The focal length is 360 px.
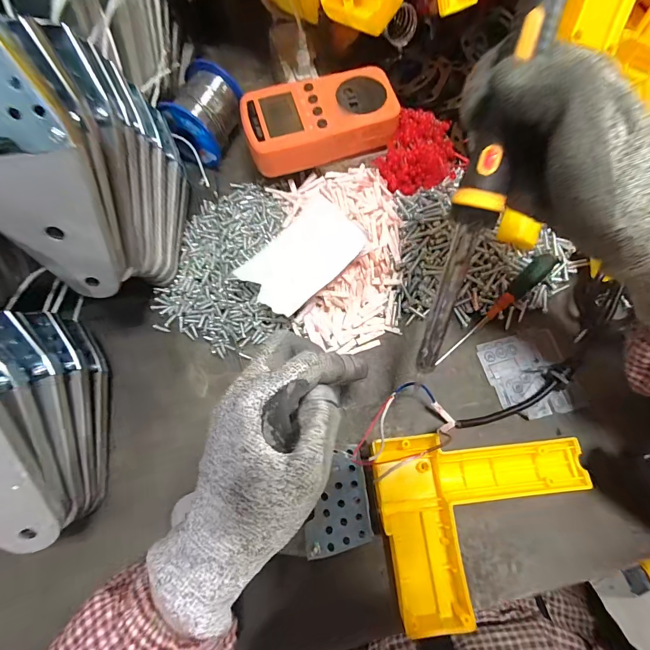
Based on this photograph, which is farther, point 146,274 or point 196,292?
point 196,292

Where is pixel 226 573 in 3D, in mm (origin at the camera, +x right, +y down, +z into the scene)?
(-48, 122, 175)

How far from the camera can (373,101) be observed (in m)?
0.297

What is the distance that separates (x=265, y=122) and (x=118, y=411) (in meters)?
0.260

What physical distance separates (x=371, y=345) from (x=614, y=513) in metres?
0.217

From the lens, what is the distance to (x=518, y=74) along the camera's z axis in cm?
14.8

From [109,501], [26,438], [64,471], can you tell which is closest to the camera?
[26,438]

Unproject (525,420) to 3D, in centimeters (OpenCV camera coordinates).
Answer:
(16.0, 7.6, 28.4)

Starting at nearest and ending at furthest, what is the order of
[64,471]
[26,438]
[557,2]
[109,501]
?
[557,2], [26,438], [64,471], [109,501]

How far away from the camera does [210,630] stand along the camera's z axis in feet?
0.556

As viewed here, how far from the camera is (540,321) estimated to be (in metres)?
0.312

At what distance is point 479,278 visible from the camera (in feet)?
1.021

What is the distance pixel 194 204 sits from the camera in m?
0.337

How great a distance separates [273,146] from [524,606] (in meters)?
0.539

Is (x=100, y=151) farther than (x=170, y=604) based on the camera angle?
Yes

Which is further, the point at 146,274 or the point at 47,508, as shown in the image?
the point at 146,274

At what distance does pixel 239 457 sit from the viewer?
18.1 cm

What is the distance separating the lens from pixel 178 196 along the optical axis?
308 mm

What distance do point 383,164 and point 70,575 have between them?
0.405 metres

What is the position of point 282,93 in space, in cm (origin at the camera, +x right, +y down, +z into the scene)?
(-3.6, -19.6, 30.2)

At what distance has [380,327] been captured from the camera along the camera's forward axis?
1.000 ft

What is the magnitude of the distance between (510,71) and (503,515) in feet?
0.917

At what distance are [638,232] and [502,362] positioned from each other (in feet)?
0.515
